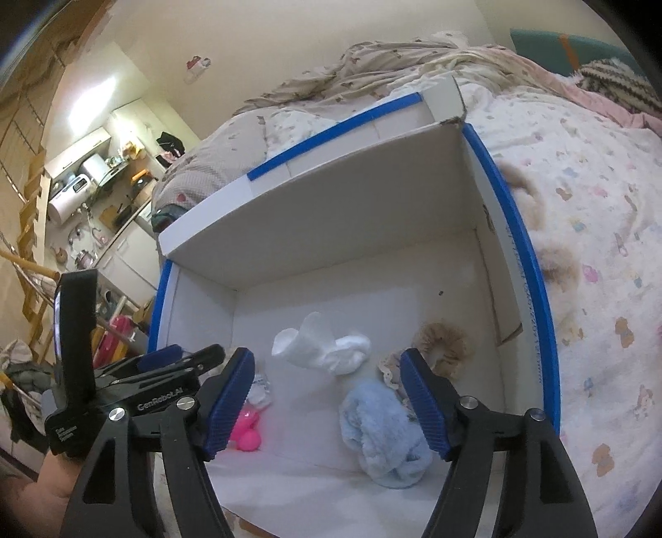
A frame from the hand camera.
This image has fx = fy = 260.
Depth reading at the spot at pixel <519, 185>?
8.3 in
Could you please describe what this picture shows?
A hand-held gripper with two dark jaws is in front of an open white box with blue edges that holds several small soft items, with patterned bedding beside it and a kitchen area in the background.
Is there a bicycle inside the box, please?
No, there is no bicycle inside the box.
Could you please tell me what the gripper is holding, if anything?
Nothing; its jaws are open.
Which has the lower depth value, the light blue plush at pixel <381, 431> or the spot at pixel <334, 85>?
the light blue plush at pixel <381, 431>
